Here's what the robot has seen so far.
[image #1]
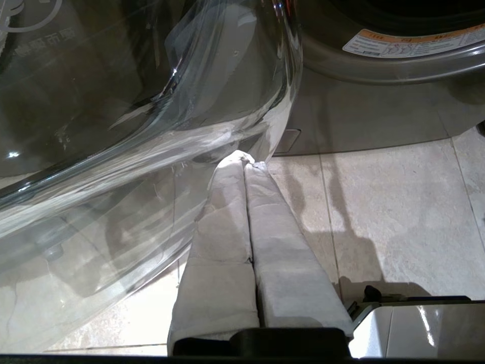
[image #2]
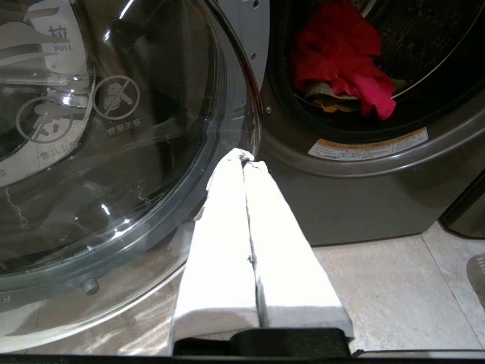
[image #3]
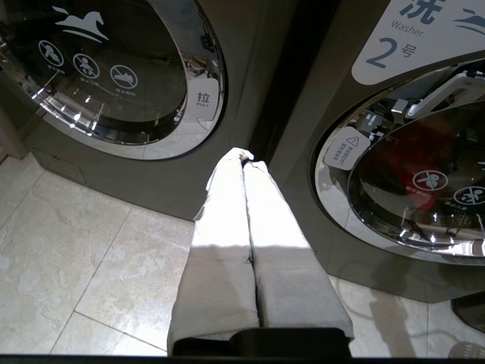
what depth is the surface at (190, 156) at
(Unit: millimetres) about 785 millimetres
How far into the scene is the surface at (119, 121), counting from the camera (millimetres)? about 738 millimetres
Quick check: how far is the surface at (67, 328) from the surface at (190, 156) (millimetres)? about 650 millimetres
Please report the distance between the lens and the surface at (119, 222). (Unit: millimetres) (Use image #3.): about 1114 millimetres
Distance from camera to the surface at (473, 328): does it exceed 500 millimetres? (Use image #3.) yep
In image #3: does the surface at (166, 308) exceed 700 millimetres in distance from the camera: yep
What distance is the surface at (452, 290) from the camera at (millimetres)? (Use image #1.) about 742 millimetres
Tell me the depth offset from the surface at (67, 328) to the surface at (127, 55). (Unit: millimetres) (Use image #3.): about -340 millimetres
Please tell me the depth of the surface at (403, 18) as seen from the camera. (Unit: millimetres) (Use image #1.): about 457 millimetres
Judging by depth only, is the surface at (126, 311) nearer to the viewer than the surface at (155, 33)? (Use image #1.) nope
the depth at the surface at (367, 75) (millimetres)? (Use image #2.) about 691 millimetres
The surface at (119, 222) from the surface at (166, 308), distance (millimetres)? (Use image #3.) about 341 millimetres
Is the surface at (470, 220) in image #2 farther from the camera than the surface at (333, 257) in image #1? yep
